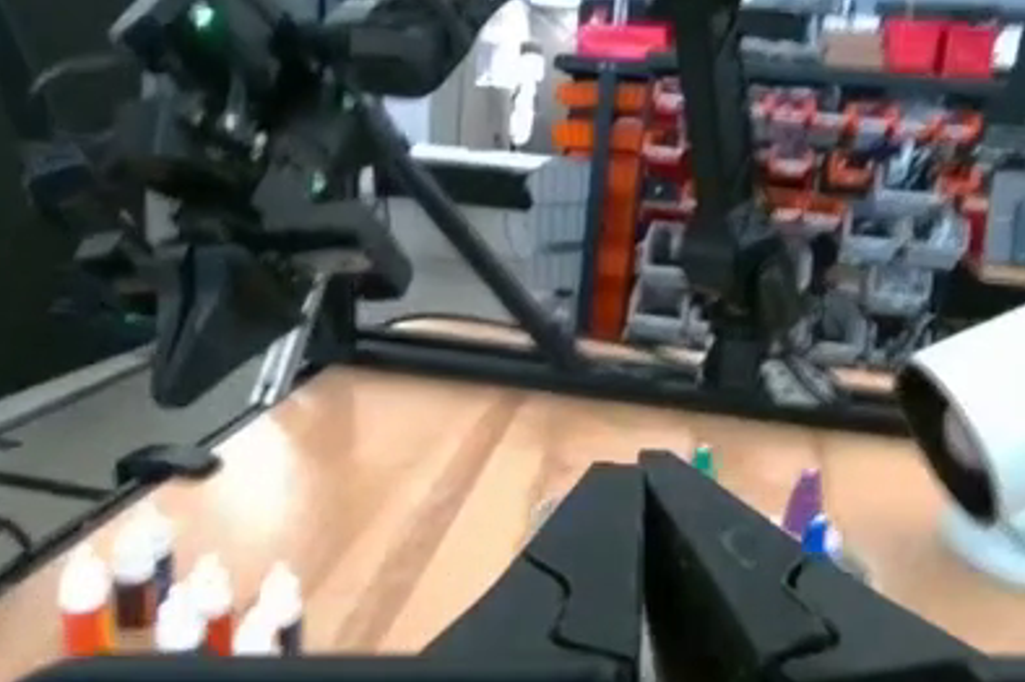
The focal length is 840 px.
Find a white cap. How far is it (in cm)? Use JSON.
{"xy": [87, 581], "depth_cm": 35.3}
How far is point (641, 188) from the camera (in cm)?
240.5
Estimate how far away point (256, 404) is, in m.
0.653
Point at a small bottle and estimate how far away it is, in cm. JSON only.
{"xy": [131, 550], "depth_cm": 37.5}
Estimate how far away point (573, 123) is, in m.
2.643
